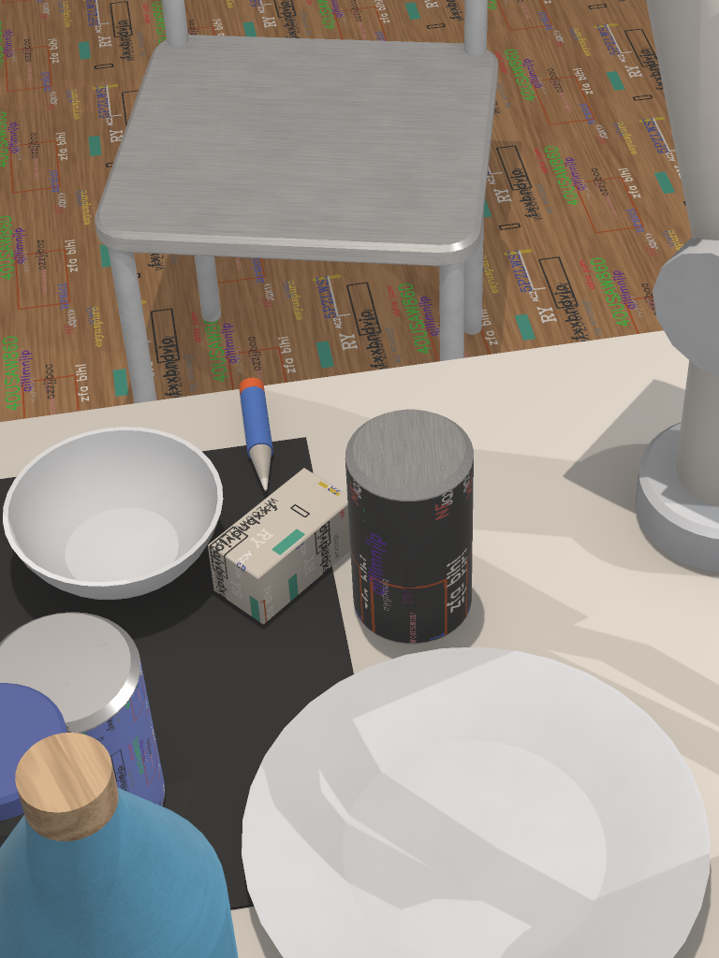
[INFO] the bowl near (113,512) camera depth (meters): 1.058
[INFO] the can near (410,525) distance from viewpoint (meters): 0.915
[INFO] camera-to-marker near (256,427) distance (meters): 1.088
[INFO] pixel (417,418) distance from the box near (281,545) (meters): 0.111
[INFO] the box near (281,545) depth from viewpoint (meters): 0.987
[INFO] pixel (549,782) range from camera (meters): 0.915
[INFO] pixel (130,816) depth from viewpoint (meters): 0.580
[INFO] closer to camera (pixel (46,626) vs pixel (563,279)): pixel (46,626)
